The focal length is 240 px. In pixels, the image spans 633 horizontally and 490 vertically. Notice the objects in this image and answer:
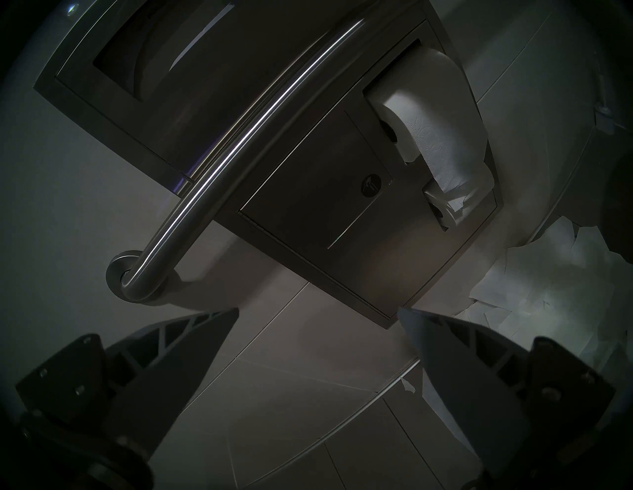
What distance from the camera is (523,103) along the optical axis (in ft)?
1.40

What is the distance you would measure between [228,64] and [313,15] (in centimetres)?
12.0

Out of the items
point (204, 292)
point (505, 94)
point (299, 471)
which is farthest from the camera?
point (299, 471)

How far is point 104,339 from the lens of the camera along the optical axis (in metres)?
0.33

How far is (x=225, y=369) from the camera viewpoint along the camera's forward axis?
0.46 meters

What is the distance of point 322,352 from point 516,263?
24.54 inches

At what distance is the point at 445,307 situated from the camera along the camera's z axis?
671 millimetres

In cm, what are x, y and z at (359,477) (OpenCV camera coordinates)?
(14.4, 76.6, 66.6)

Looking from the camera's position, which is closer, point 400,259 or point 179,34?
point 179,34

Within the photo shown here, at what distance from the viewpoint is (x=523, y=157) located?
506 mm

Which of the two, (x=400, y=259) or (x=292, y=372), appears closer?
(x=400, y=259)

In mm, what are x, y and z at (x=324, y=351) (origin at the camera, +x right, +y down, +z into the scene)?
(22, 246, 549)

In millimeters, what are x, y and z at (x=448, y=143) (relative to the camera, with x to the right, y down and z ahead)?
(187, -145, 317)

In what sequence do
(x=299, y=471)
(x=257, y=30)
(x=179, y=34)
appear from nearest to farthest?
1. (x=179, y=34)
2. (x=257, y=30)
3. (x=299, y=471)

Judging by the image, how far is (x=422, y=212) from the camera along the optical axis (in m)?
0.45

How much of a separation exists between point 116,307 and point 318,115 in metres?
0.39

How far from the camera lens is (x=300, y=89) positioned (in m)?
0.22

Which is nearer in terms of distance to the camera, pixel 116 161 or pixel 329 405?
pixel 116 161

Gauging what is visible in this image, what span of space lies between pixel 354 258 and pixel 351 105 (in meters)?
0.25

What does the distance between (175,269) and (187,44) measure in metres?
0.28

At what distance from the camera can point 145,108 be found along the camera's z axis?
22.0 centimetres

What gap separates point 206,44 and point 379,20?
0.598ft

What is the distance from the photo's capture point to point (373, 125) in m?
0.33
